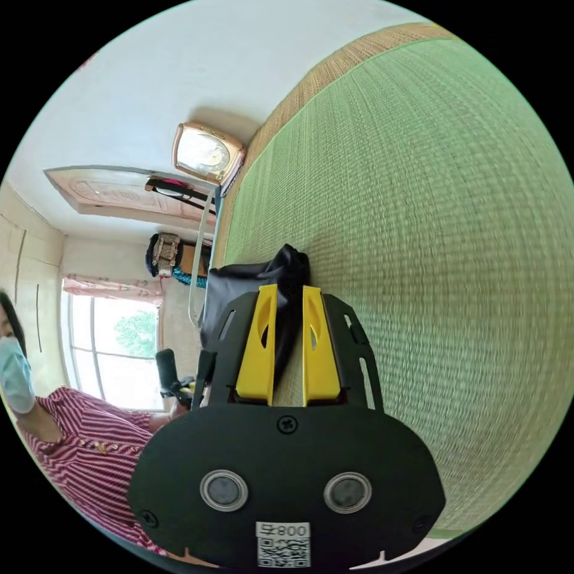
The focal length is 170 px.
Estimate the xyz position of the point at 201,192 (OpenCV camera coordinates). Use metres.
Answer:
(-0.627, -0.690, 1.072)

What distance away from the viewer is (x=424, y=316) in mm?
115

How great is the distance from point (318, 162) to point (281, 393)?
41.4 centimetres

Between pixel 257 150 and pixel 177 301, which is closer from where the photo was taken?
pixel 257 150

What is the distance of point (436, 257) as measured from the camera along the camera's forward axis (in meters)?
0.11

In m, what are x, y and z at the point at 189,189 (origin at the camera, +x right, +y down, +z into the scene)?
(-0.711, -0.708, 1.028)

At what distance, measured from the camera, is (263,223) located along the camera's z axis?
407mm

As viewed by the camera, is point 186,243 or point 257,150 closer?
point 257,150

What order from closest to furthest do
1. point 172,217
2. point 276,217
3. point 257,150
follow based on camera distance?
point 276,217
point 257,150
point 172,217

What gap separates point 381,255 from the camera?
0.16 m

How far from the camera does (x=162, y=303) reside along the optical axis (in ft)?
8.37

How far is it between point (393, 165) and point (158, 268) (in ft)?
8.17

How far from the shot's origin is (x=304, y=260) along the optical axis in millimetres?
247

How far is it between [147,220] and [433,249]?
2.44 m

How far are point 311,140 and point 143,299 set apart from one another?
10.730 ft

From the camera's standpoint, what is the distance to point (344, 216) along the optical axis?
0.659 feet

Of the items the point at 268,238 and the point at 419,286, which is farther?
the point at 268,238

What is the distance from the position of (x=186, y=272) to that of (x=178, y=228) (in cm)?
62.6

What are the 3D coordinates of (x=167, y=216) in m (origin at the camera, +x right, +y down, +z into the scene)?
(-1.447, -0.854, 1.701)

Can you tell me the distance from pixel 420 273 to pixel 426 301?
0.03m

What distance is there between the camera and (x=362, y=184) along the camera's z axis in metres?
0.18

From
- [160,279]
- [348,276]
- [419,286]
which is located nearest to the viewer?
[419,286]

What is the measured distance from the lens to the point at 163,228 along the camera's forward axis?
71.29 inches
